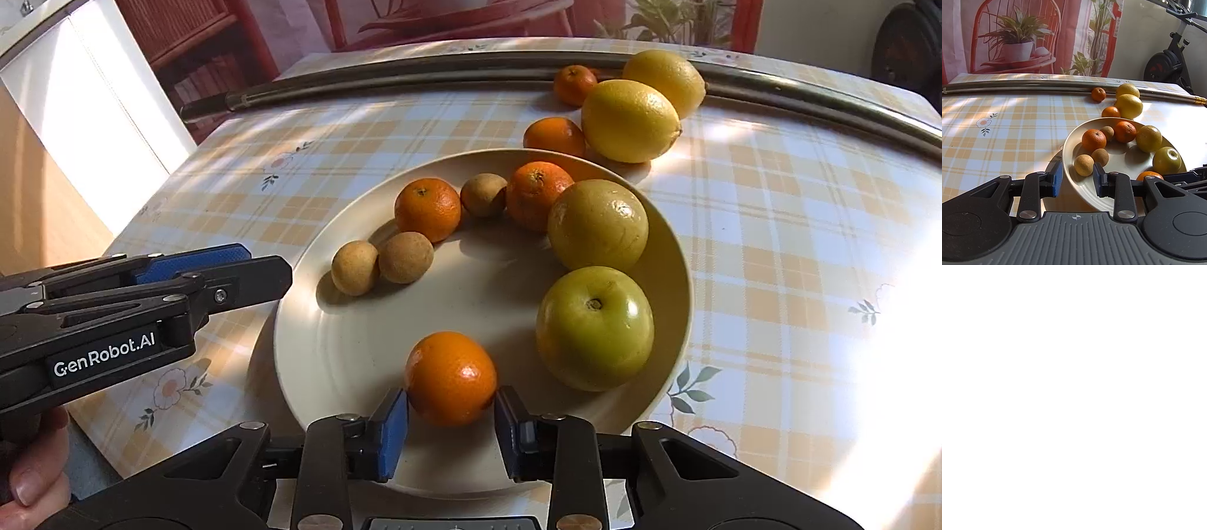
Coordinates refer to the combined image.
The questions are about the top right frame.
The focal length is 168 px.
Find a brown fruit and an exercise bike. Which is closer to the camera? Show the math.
Brown fruit: pixel (1083, 165), depth ≈ 20.5 cm
Exercise bike: pixel (1180, 64), depth ≈ 99.8 cm
Compare the depths: 20.5 < 99.8
Closer: brown fruit
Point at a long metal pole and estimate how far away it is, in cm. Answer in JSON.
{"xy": [1013, 85], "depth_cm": 37.2}
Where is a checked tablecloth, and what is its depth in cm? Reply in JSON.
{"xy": [968, 131], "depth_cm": 25.5}
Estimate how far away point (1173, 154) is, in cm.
21.4
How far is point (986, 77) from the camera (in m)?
0.441
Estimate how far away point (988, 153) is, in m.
0.226
